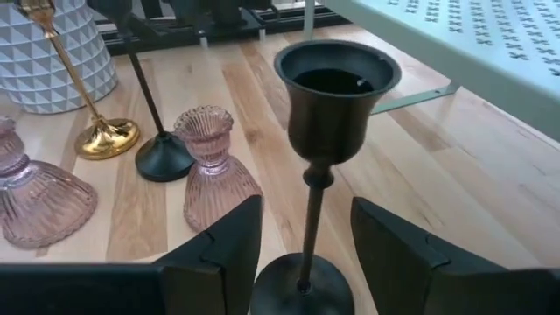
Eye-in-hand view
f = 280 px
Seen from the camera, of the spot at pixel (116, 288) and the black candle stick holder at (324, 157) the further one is the black candle stick holder at (324, 157).
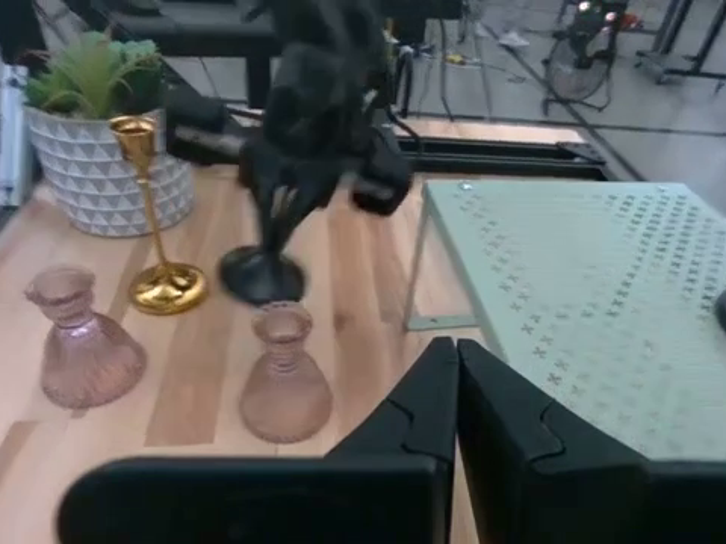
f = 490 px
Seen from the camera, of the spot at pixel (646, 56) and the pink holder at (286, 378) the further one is the spot at pixel (646, 56).
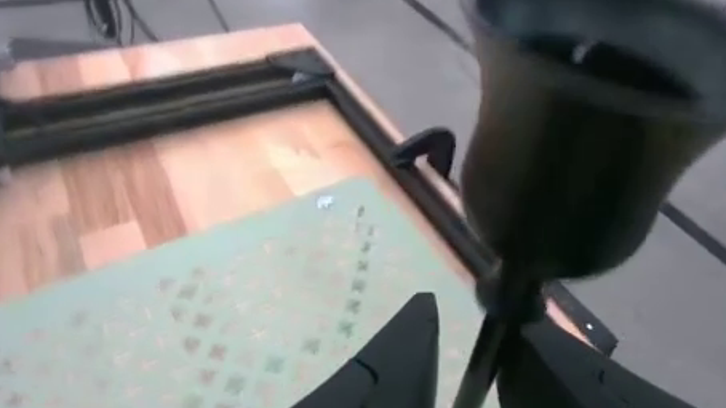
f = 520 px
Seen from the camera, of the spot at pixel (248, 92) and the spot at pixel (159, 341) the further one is the spot at pixel (248, 92).
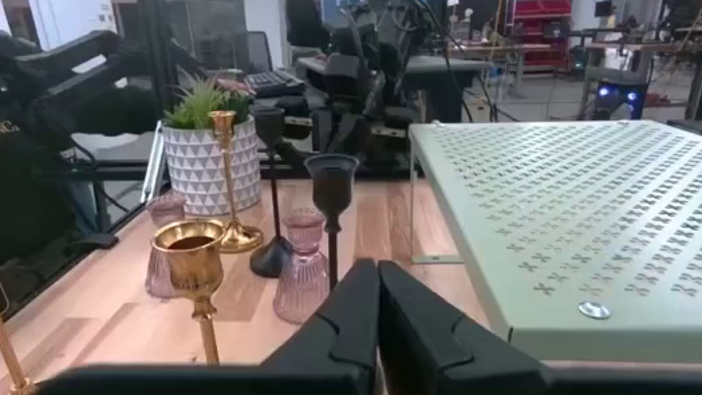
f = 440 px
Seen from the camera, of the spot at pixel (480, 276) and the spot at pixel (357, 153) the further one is the spot at pixel (357, 153).
